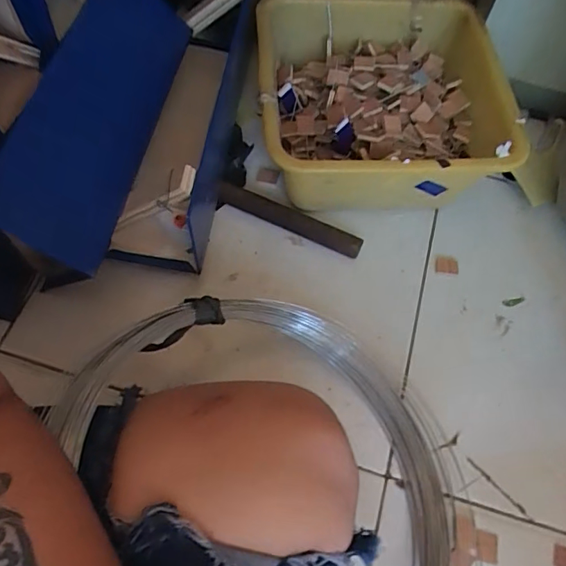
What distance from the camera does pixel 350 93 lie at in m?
0.579

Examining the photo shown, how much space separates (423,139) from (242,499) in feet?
1.386

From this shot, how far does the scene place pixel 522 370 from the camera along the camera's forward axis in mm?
526

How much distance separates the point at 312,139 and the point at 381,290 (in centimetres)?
18.9

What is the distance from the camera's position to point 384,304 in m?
0.553

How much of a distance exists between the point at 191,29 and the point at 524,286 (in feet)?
1.634

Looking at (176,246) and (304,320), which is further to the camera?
(176,246)

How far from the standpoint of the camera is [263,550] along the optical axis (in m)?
0.299

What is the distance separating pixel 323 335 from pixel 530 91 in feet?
1.612

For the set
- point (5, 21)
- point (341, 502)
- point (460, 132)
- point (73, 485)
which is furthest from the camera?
point (460, 132)

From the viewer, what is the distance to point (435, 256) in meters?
0.575

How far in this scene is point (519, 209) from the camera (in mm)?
617

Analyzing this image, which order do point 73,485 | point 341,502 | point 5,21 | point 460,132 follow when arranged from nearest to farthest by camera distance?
point 73,485 < point 341,502 < point 5,21 < point 460,132

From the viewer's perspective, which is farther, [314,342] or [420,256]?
[420,256]

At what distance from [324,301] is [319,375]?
92 millimetres

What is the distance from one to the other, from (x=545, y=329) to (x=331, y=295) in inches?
9.45

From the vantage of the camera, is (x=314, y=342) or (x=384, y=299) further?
(x=384, y=299)

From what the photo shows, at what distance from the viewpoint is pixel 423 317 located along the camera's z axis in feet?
1.806

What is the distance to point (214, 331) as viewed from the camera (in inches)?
19.84

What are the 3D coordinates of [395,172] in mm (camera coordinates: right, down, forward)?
(111, -109, 489)

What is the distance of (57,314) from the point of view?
1.745 feet

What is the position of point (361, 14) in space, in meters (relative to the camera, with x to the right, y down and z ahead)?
(0.101, -0.344, 0.637)

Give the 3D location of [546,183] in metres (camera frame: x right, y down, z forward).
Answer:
(0.339, -0.128, 0.636)
